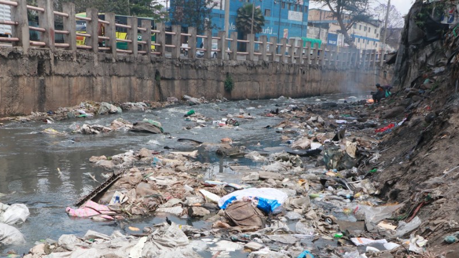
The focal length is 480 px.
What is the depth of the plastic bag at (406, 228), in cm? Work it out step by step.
Opposite edges: (394, 235), (421, 220)
Actual size ≈ 29.1 cm
Apparent size = √((421 - 394)² + (235 - 220)²) = 31 px
Depth = focal length · actual size / apparent size = 480 · 29.1 / 31 = 450.6 cm
